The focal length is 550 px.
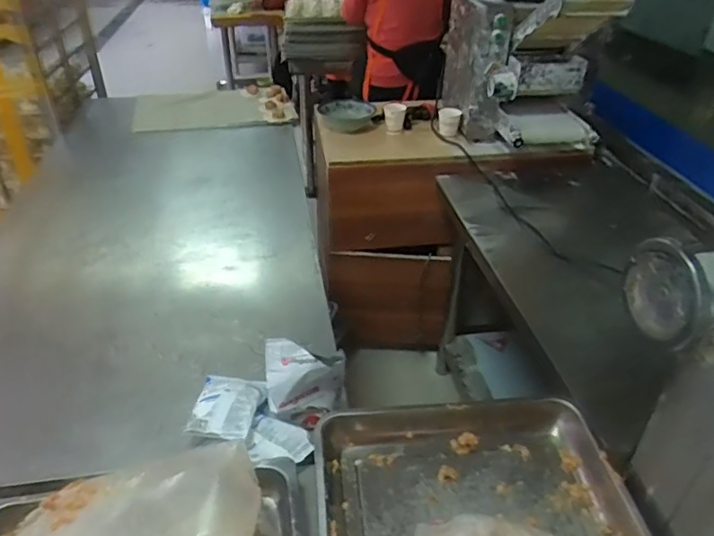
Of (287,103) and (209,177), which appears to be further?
(287,103)

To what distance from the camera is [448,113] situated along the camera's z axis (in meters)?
1.766

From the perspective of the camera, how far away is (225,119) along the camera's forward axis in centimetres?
205.2

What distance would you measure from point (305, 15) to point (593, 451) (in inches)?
99.75

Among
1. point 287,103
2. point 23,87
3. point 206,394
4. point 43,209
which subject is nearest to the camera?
point 206,394

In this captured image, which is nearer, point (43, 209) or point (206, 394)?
point (206, 394)

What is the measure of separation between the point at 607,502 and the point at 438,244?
1146 millimetres

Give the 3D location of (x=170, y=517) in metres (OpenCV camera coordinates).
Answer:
(-0.204, 0.271, 0.602)

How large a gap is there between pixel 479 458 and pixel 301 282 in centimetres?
55.2

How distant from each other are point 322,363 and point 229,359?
9.76 inches

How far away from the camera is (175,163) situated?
177.3cm

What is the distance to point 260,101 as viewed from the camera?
7.089 ft

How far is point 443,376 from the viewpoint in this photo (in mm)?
1898

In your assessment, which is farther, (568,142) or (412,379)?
(412,379)

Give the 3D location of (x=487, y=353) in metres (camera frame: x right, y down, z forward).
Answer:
(0.430, 0.283, 1.829)

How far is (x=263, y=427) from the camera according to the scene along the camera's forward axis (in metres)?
0.841

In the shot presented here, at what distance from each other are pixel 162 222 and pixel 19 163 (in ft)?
2.881

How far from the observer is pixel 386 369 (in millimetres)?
1998

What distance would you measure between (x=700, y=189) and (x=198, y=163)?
1.415 metres

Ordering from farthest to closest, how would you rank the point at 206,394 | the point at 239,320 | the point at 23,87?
1. the point at 23,87
2. the point at 239,320
3. the point at 206,394

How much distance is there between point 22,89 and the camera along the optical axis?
182.4cm

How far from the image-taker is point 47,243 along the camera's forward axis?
1.363m

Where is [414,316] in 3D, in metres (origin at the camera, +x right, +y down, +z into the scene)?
(0.197, 0.164, 1.892)
